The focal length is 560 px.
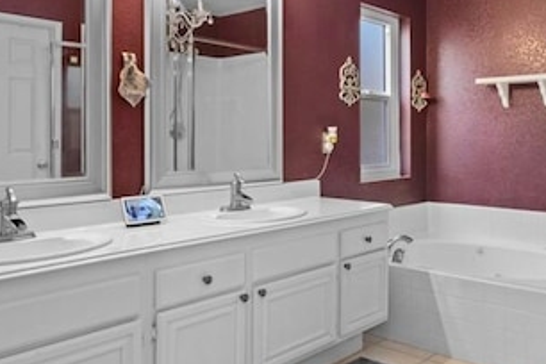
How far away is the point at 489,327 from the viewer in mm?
2801

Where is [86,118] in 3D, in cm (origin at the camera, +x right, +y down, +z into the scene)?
(-74, -27, 242)

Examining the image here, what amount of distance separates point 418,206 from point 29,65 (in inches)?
110

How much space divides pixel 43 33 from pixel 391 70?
248 centimetres

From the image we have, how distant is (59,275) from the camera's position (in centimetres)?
184

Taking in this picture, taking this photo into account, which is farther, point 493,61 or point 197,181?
point 493,61

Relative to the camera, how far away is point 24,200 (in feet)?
7.44

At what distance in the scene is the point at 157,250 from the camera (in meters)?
2.06

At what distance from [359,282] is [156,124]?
1256 mm

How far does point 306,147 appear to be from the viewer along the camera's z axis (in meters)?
3.30

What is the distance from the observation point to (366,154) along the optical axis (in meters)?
3.91

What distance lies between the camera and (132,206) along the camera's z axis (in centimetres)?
246

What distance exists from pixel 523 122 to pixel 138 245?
9.11ft

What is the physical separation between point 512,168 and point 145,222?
8.38 ft

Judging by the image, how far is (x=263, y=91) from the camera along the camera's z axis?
3035mm

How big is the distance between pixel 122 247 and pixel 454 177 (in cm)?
278

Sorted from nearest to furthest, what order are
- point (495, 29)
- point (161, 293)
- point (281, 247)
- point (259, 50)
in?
1. point (161, 293)
2. point (281, 247)
3. point (259, 50)
4. point (495, 29)

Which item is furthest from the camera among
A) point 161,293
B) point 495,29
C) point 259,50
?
point 495,29

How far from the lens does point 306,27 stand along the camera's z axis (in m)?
3.25

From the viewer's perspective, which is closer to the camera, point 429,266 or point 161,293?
point 161,293

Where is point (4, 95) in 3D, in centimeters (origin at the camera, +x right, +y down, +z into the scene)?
(-95, -33, 221)

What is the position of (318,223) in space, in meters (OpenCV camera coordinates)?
(0.22, 0.19, 2.61)
